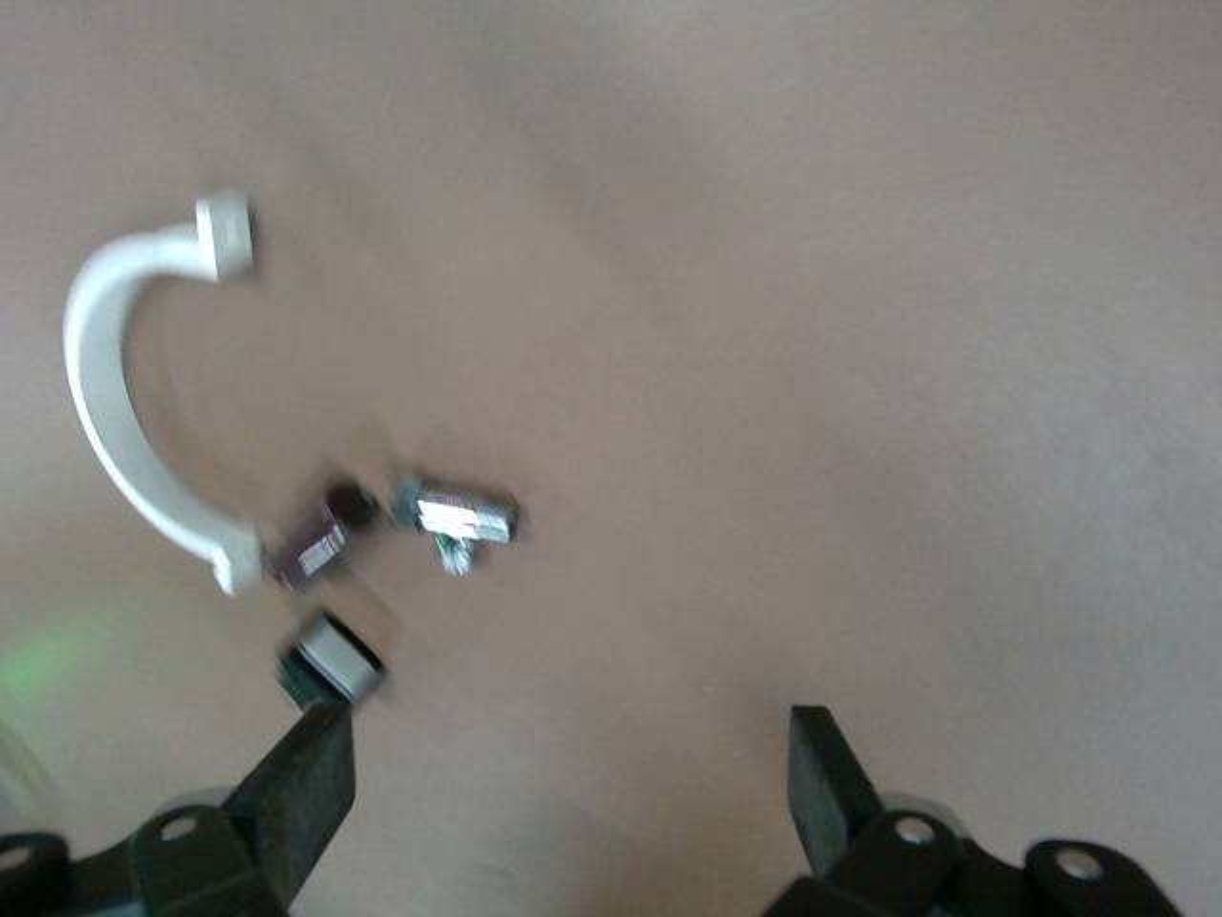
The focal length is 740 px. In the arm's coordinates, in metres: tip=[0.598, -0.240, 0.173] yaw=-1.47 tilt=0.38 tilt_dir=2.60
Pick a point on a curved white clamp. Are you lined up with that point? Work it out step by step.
Curved white clamp: pixel (210, 249)
Going straight down, the gripper lands at: (684, 460)
Offset right in the image: about -0.202 m
Offset up in the image: about 0.090 m
Image right, in the arm's axes = (cos(yaw), sin(yaw)) = (cos(-1.47), sin(-1.47)) = (0.101, -0.995)
Image up, in the arm's axes = (-sin(yaw), cos(yaw)) = (0.995, 0.101)
Move = offset right * image right + offset up * image up = -0.202 * (0.101, -0.995) + 0.090 * (0.995, 0.101) = (0.069, 0.210) m
Goal = tip + move = (0.598, -0.240) + (0.069, 0.210) = (0.667, -0.030) m
Length of the move = sqrt(0.069^2 + 0.210^2) = 0.221 m
Lined up (within 0.02 m)? 0.221 >= 0.02, so no
